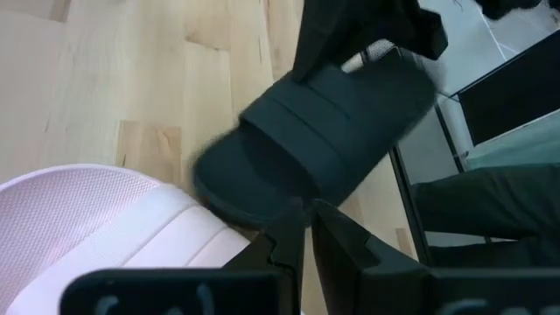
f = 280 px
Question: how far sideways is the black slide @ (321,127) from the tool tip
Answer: 15 millimeters right

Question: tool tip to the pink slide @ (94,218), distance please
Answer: About 133 millimeters

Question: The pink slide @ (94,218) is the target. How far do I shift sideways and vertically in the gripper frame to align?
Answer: 120 millimeters left, 32 millimeters down

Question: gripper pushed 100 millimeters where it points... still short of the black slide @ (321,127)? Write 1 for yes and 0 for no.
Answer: 0

